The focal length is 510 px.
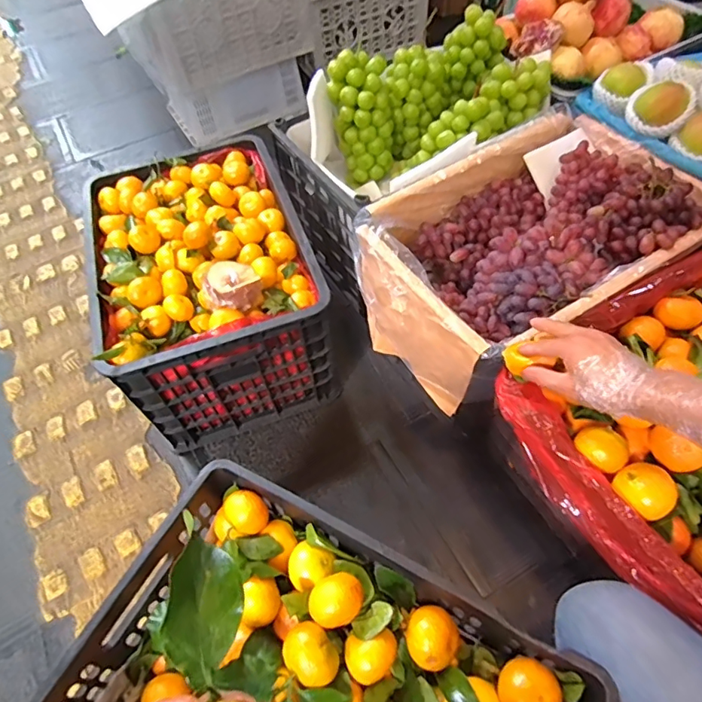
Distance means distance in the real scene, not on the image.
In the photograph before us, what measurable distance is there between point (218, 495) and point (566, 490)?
1.381 ft

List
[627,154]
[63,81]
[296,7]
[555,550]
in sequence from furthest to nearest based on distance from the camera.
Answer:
1. [63,81]
2. [296,7]
3. [627,154]
4. [555,550]

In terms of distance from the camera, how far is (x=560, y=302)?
0.697 metres

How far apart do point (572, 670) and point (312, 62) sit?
1.583m

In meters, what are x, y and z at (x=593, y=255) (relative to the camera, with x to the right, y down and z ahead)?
(0.358, -0.140, 0.749)

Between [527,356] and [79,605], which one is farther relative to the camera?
[79,605]

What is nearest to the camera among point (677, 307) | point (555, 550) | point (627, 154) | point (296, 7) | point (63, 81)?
point (677, 307)

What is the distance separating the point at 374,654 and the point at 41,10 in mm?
2537

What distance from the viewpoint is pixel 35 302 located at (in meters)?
1.120

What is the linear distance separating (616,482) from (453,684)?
0.270 m

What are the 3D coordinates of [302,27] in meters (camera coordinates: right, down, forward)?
(-0.128, -0.851, 1.339)

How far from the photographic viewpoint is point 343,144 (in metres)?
0.983

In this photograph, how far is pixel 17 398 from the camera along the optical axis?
3.214ft

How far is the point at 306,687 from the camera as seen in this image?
503 millimetres

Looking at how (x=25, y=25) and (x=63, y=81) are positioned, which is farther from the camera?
(x=25, y=25)

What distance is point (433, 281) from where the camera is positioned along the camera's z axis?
2.945 feet

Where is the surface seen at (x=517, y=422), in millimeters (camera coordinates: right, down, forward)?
(200, 86, 609)

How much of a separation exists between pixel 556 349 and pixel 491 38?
0.705 m

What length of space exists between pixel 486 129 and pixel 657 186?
1.009 feet

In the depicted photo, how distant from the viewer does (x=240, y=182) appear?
3.059 ft

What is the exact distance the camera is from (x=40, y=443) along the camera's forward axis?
925 millimetres

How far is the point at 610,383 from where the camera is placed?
51.1 centimetres
